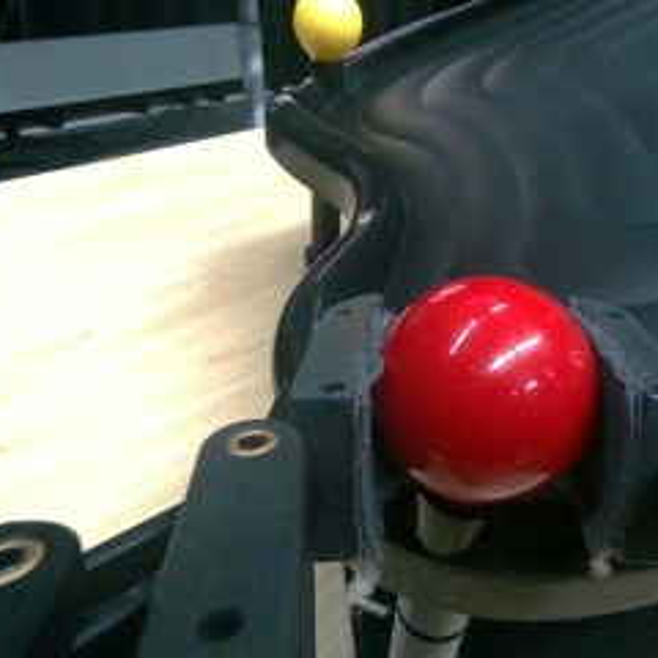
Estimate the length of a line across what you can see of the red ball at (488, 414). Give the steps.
Actual size ≈ 3.3 cm
Endpoints: (488, 278), (488, 503)
Apparent size = 503 - 278 = 225 px
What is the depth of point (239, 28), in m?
1.675
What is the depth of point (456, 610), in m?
0.102
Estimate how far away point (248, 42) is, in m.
1.691
